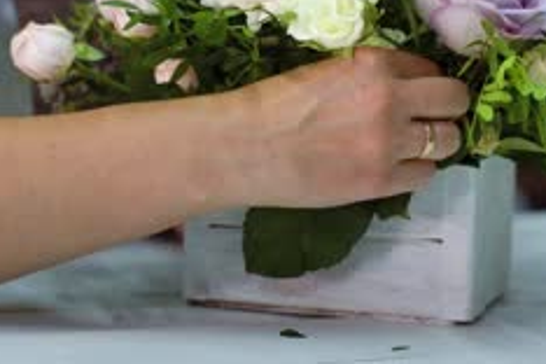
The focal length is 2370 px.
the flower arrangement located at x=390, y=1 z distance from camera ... 133cm.
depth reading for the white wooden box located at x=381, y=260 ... 140cm.
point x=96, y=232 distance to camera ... 136cm.
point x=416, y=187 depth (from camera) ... 135cm.
